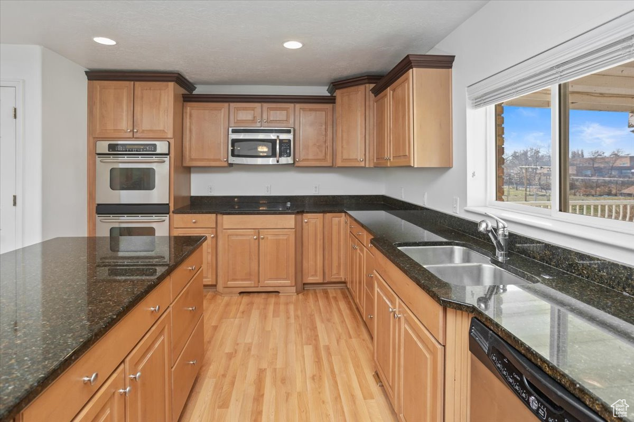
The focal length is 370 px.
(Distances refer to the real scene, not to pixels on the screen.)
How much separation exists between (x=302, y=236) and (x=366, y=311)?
1.38 m

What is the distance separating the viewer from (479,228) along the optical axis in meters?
1.79

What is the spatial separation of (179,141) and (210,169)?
0.57m

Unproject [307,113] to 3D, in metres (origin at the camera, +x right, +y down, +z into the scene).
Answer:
(-0.11, -1.12, 4.19)

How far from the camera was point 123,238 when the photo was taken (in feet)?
7.41

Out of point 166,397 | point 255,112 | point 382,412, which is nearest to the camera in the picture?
point 166,397

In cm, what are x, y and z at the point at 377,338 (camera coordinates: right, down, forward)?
(36, 77, 221)

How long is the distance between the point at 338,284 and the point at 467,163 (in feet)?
7.30

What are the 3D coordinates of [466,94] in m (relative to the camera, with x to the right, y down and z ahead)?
(0.99, -0.77, 2.42)

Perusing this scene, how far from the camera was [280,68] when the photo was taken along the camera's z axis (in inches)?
145

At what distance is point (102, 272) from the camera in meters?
1.46

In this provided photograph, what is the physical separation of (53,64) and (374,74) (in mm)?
2991

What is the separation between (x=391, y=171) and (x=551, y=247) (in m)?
2.72

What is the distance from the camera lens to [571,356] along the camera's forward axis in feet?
2.76

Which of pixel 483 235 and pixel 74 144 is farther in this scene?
pixel 74 144

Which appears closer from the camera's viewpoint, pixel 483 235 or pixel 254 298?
pixel 483 235

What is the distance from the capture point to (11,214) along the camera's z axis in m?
3.15

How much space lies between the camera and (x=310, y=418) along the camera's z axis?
1.93 meters

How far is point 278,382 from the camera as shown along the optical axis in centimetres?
227

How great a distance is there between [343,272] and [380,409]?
2140mm

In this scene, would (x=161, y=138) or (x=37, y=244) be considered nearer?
(x=37, y=244)

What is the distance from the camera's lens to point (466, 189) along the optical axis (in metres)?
2.45

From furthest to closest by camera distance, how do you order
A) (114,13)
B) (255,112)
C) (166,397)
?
(255,112) > (114,13) > (166,397)
